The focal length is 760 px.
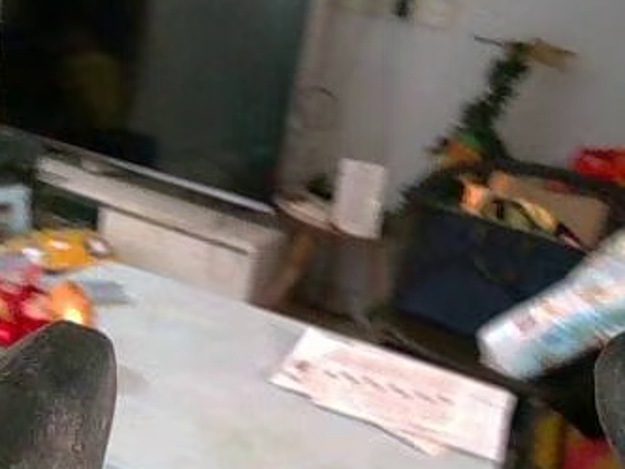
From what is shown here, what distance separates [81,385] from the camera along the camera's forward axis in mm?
86

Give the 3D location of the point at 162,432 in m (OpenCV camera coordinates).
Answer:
(-0.172, 0.226, 0.850)

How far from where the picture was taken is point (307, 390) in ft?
3.313

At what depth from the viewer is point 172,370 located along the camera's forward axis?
98.7 centimetres

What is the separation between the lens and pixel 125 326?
1.078 m

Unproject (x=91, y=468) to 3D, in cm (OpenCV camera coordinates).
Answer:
(-2.7, 2.8, 8.9)

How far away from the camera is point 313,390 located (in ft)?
3.321

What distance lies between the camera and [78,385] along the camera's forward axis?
0.085 meters

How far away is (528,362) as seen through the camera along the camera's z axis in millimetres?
1337

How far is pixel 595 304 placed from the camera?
1.290 metres

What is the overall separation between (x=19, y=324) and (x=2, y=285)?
0.067 meters

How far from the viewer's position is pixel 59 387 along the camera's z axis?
80 millimetres

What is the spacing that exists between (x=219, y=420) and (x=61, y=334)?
2.752ft

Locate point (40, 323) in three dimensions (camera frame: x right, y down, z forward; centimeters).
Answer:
(-33.4, 10.9, 91.7)
